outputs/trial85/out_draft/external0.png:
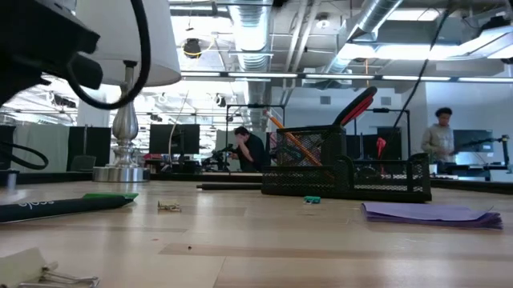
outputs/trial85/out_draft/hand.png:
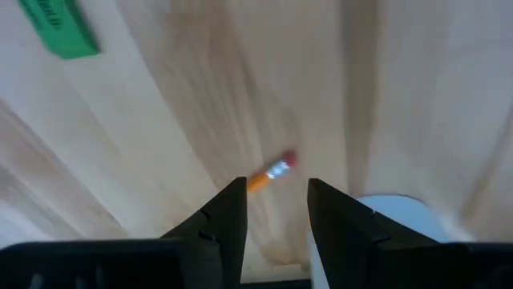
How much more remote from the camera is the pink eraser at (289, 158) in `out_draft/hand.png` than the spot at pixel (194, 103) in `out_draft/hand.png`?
2.1 cm.

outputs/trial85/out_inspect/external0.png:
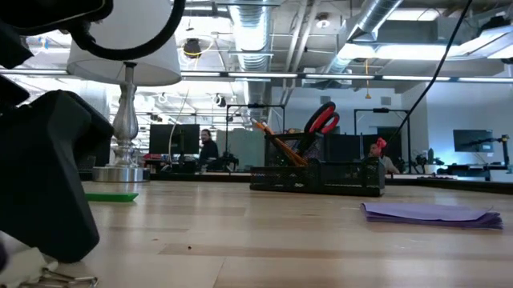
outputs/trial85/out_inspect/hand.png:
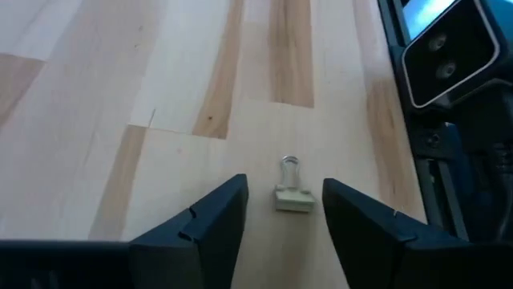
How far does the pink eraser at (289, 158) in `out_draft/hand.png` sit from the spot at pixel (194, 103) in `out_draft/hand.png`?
6.4 cm.

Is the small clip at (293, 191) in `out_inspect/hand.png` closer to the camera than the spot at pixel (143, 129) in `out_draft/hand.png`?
Yes.

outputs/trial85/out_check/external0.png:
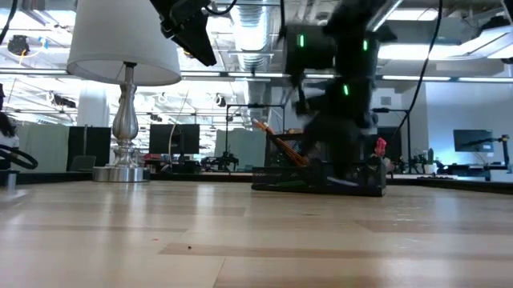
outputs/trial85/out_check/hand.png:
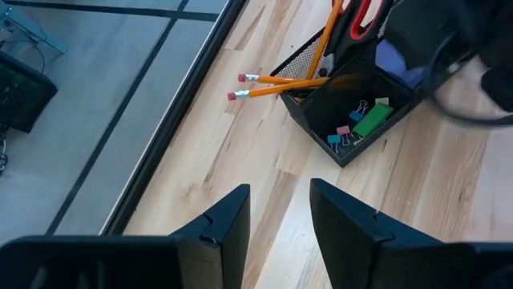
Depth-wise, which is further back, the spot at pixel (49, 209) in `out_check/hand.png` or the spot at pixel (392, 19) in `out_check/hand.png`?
The spot at pixel (49, 209) in `out_check/hand.png`.

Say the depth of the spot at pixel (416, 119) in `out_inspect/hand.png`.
14.4 cm.

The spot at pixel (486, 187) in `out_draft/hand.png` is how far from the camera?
16.7 cm.

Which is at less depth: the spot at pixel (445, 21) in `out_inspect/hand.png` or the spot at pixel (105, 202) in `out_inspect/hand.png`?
The spot at pixel (105, 202) in `out_inspect/hand.png`.

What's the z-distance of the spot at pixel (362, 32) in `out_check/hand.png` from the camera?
25.3 cm.

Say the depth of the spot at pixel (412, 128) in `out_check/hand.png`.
30.5 cm.

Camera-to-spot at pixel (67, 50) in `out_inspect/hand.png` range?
12.5 cm.

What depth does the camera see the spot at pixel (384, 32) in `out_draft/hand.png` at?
11.0 cm.

